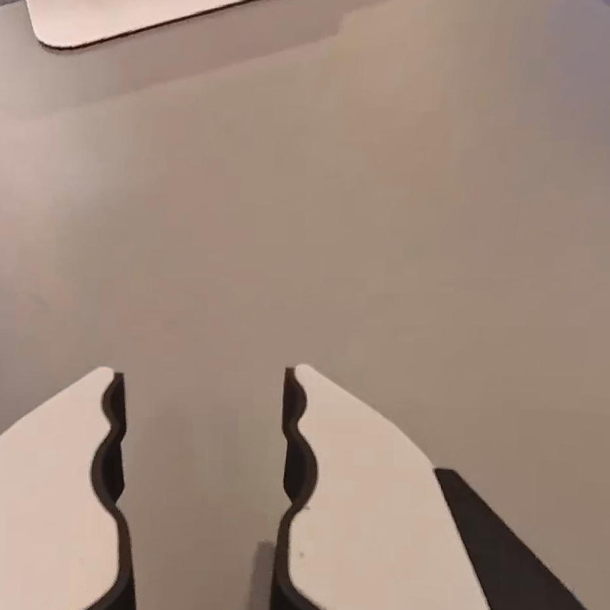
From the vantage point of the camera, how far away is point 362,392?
0.217m

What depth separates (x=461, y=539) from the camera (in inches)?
3.09

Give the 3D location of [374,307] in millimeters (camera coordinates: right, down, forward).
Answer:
(28, 5, 245)

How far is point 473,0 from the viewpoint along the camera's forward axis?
16.12 inches

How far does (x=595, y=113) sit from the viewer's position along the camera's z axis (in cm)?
33.3

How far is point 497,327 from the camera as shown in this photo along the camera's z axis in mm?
240

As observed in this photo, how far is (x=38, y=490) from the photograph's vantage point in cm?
7.6

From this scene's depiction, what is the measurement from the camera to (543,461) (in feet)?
0.662

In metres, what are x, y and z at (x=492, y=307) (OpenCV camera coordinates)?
(0.076, 0.006, 0.247)

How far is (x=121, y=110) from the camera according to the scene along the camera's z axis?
0.337m

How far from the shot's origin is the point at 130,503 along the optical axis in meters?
0.180

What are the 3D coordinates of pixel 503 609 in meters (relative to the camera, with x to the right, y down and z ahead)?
(0.026, 0.040, 0.068)
